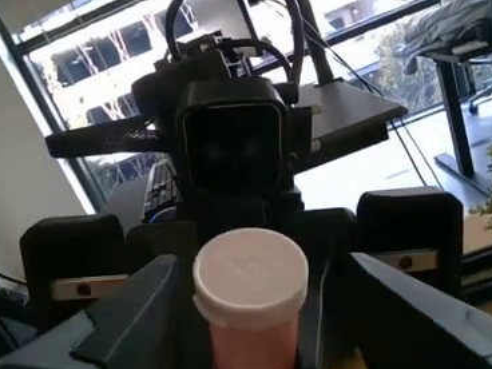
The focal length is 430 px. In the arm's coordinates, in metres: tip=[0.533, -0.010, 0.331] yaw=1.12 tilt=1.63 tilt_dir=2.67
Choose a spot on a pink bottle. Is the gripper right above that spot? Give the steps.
Pink bottle: at (250, 268)
Going straight down, the gripper lands at: (270, 269)
Offset right in the picture ≈ -0.004 m
Offset up in the picture ≈ -0.006 m
Picture right, in the arm's axes = (cos(yaw), sin(yaw)) = (cos(1.12), sin(1.12)) = (0.436, 0.900)
Picture up, in the arm's axes = (-sin(yaw), cos(yaw)) = (-0.900, 0.436)
Move = offset right × picture right + offset up × picture up = -0.004 × (0.436, 0.900) + (-0.006) × (-0.900, 0.436) = (0.004, -0.006) m
Target = tip + move = (0.533, -0.010) + (0.004, -0.006) = (0.537, -0.016) m
Length of the move = √(0.004² + (-0.006)²) = 0.007 m
Lined up (within 0.02 m)? 0.007 < 0.02, so yes
